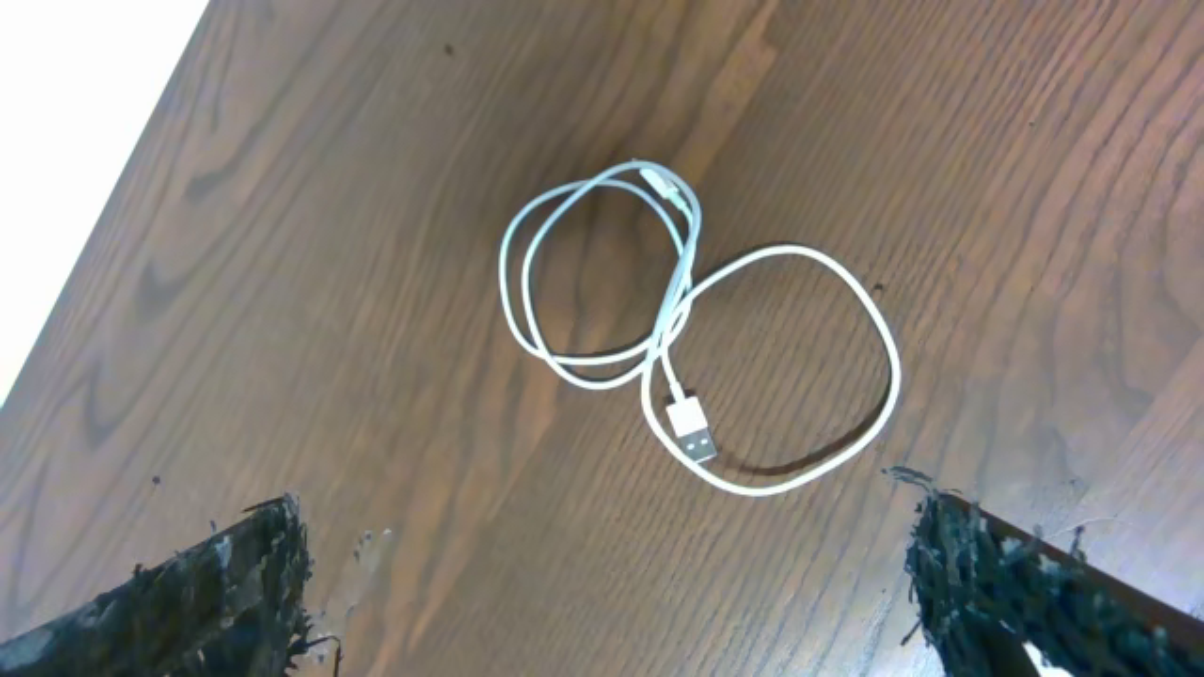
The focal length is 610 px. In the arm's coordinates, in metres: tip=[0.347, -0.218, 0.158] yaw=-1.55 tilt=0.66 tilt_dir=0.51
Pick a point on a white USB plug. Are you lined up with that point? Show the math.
White USB plug: pixel (691, 431)
Where the gripper would land if it went straight down: (738, 476)
Gap right in the image ~ -0.019 m
Gap up in the image ~ 0.017 m
Image right, in the arm's axes = (cos(yaw), sin(yaw)) = (cos(-1.55), sin(-1.55)) = (0.021, -1.000)
Image up, in the arm's axes = (-sin(yaw), cos(yaw)) = (1.000, 0.021)
Move = gap right * image right + gap up * image up = -0.019 * (0.021, -1.000) + 0.017 * (1.000, 0.021) = (0.017, 0.019) m
Target = tip + move = (0.347, -0.218) + (0.017, 0.019) = (0.364, -0.199) m
Distance to move = sqrt(0.017**2 + 0.019**2) = 0.025 m
Lined up (within 0.02 m)? 0.025 >= 0.02, so no
